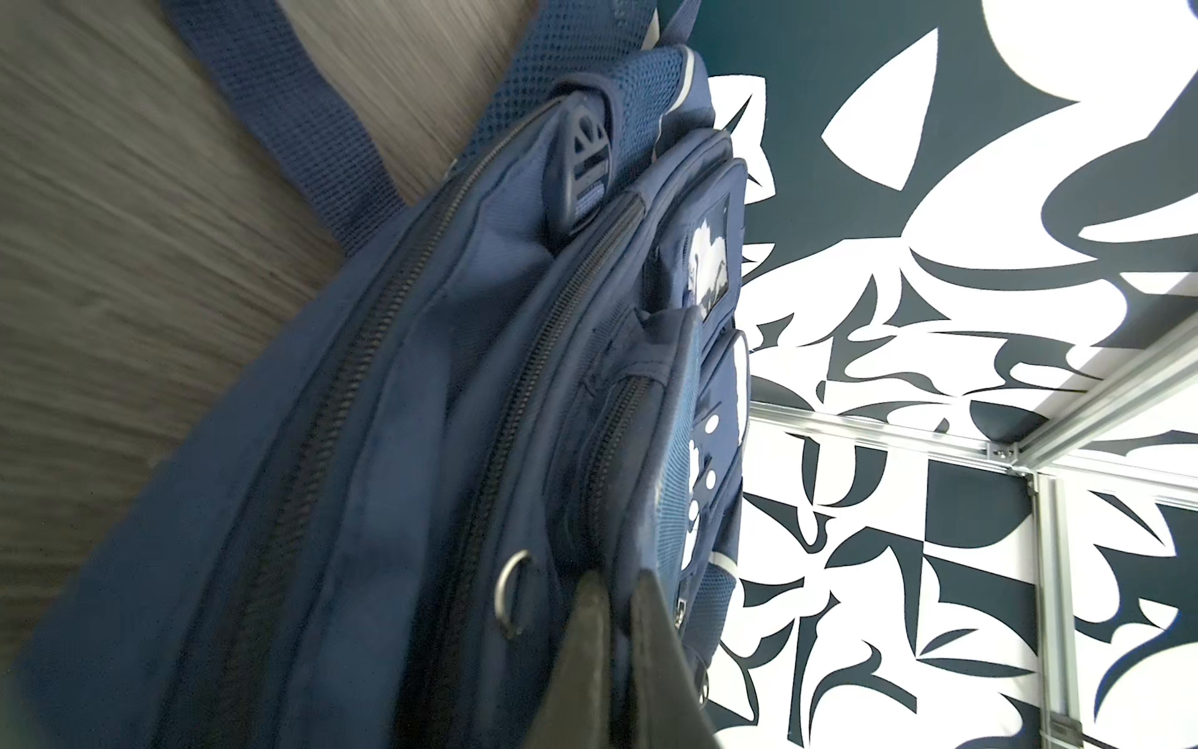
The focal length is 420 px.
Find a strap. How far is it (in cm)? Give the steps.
Location: (297, 115)
Endpoints: (250, 131), (324, 79)
Apparent span = √((324 − 250)² + (131 − 79)²) = 90 px
True span ≈ 2.2 cm
Distance from the camera = focal length × true span ÷ apparent span = 420 × 2.2 ÷ 90 = 10.3 cm
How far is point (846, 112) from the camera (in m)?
0.302
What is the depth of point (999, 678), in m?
0.589
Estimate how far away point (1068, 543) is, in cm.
59.6
